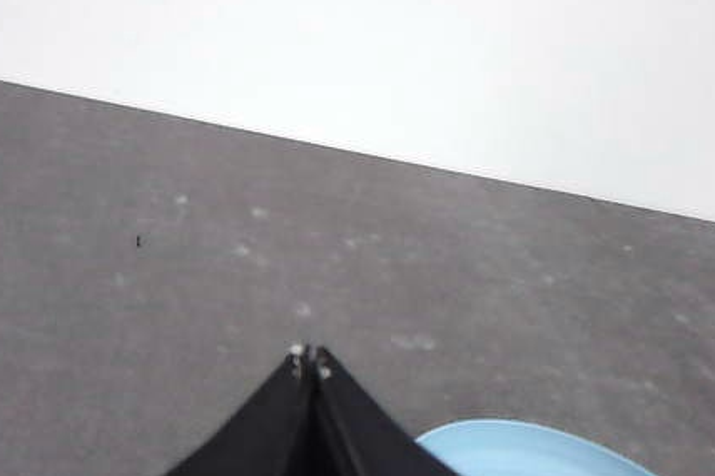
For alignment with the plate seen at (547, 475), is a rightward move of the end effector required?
Yes
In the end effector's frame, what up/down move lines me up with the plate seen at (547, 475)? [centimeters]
20.6cm down
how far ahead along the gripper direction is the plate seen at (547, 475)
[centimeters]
Roughly 22.7cm
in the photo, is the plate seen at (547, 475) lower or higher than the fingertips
Lower
